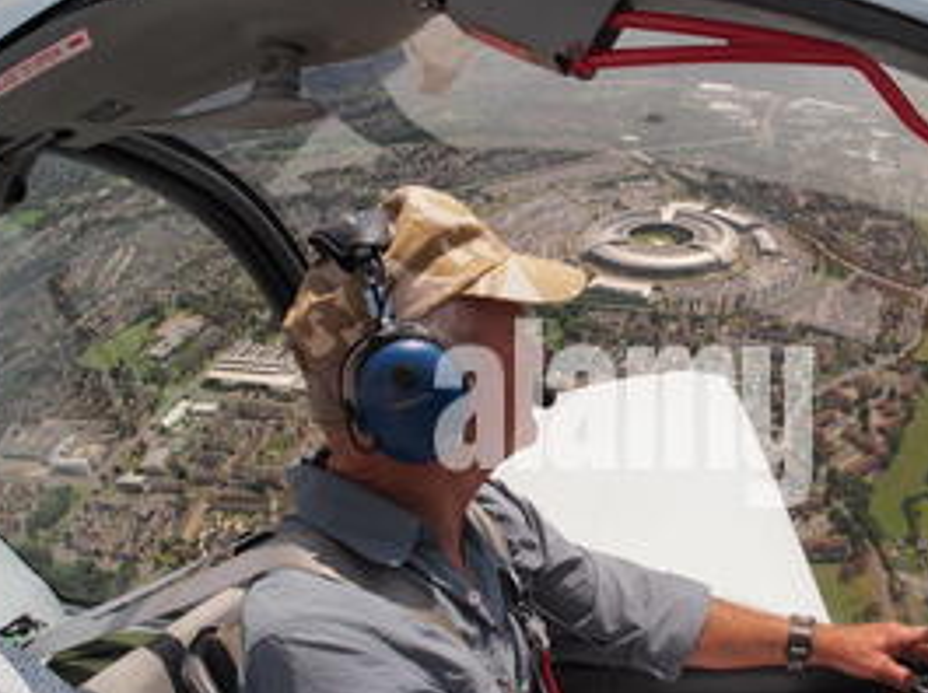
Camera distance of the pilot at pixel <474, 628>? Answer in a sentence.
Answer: I'd say 1109 mm.
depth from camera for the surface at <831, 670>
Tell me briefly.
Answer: Approximately 1538 mm.
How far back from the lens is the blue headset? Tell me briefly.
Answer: Somewhere near 992 mm.
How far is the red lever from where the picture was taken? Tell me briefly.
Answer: Depth: 1117 mm.
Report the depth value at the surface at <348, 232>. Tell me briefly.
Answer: Around 1014 mm.
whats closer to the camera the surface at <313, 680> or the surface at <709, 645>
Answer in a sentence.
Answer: The nearer one is the surface at <313, 680>.
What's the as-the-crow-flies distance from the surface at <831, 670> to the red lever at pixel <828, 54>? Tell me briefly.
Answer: roughly 803 mm
